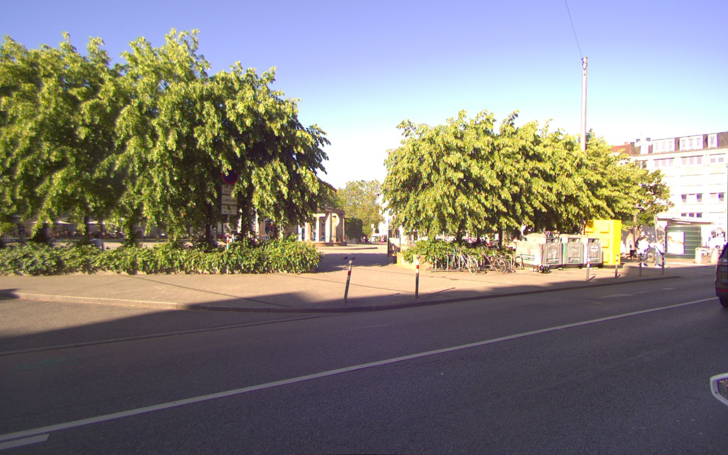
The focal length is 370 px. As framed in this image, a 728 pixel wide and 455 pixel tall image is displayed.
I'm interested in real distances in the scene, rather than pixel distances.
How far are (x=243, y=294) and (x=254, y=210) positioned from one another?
7110mm

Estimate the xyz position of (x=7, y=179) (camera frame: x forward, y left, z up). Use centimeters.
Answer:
(1128, 1087, 147)

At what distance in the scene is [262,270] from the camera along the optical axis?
1383 cm

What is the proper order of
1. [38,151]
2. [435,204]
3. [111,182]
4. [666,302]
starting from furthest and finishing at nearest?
[435,204], [111,182], [38,151], [666,302]

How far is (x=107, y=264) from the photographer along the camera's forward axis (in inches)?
494

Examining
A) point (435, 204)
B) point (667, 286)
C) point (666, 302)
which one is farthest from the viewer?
point (435, 204)

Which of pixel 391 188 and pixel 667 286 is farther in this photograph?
pixel 391 188

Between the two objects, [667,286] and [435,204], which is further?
[435,204]

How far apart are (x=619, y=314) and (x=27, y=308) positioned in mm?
11804

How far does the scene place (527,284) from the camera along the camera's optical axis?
1199 cm

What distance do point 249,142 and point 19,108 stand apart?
612cm

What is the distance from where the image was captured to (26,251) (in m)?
11.9

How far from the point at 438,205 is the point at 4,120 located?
49.4ft

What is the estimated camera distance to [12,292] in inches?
349

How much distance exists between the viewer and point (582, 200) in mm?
18297

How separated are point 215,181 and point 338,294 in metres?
6.78

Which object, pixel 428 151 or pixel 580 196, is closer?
pixel 428 151

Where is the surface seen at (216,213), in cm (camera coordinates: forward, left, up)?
(1369, 550, 60)

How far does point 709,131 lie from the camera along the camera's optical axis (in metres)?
64.1

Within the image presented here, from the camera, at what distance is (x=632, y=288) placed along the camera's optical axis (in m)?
11.4

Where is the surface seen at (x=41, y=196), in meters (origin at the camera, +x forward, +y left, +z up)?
(11.77, 10.26, 1.01)

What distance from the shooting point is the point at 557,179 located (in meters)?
18.3

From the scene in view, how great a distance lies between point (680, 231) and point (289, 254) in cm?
3350
